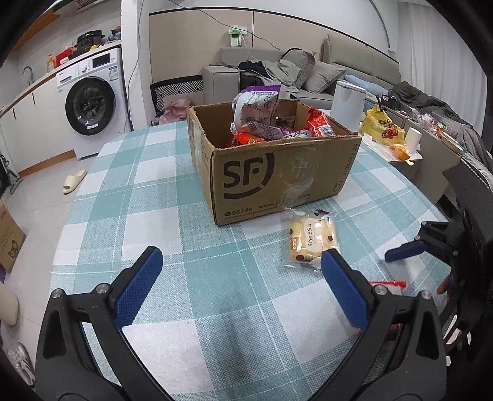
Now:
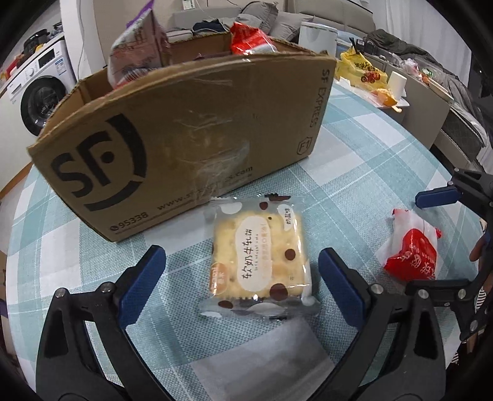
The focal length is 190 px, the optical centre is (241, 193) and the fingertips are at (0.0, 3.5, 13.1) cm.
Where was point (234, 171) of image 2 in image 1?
[301, 194]
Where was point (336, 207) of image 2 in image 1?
[353, 223]
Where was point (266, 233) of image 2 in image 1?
[318, 227]
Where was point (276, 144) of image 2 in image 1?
[324, 183]
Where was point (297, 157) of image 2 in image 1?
[332, 193]
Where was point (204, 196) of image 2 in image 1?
[283, 206]
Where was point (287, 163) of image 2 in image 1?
[326, 195]
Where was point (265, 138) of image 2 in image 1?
[320, 178]
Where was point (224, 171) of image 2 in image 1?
[298, 193]
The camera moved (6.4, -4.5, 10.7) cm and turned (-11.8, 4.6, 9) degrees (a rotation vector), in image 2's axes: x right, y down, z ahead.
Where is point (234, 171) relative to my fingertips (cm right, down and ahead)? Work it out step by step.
Match in image 1: (301, 194)
Lens distortion: too large to triangulate
Estimated depth ≈ 14.7 cm
Right of the camera = (x − centre x) × depth ÷ focal length = (234 − 241) × 14.7 ÷ 190 = -0.5 cm
Down from the camera = (y − centre y) × depth ÷ focal length = (171 − 193) × 14.7 ÷ 190 = -1.7 cm
Offset = (right, down, depth) − fingertips = (-0.5, -1.7, 14.7) − (0.0, 3.5, 13.1) = (-0.5, -5.2, 1.6) cm
Between the fingers? no
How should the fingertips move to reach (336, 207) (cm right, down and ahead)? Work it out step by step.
Match in image 1: (353, 223)
Lens distortion: large, but it mostly cancels out here
Without the rotation = (353, 223) rotated by (11.8, -4.6, -9) degrees = (333, 167)
Disparity in y = 167 − 207 = -40 px
Pixels from centre = 167 − 193 = -26 px
Depth = (focal length × move down − pixels from centre × move ahead) ÷ disparity = (190 × (-4.5) − (-26) × 10.7) ÷ (-40) = (-855 − (-278.2)) ÷ (-40) = -576.8 ÷ (-40) = 14.4 cm
Right of the camera ≈ 7.9 cm
Down from the camera ≈ 1.2 cm
Offset = (right, down, depth) − fingertips = (7.9, 1.2, 14.4) − (0.0, 3.5, 13.1) = (7.9, -2.3, 1.3) cm
Between the fingers? no
